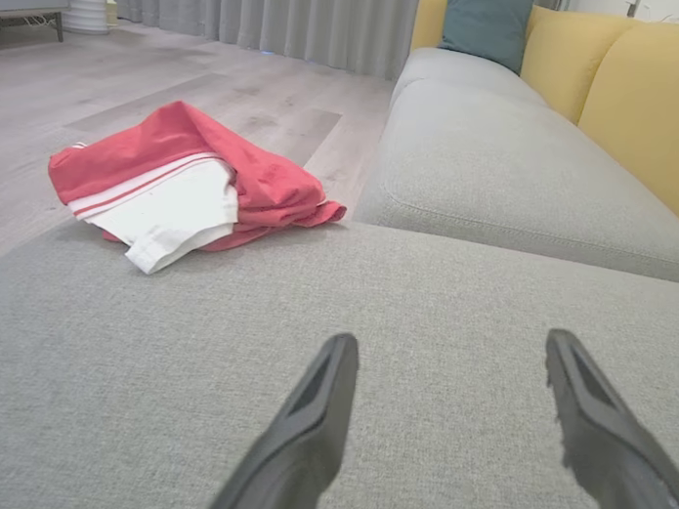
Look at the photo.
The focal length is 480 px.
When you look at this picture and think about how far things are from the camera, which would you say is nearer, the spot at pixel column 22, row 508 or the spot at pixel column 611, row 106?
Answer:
The spot at pixel column 22, row 508
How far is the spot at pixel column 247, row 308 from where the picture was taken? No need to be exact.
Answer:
1 foot
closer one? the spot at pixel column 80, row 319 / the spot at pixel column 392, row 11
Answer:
The spot at pixel column 80, row 319
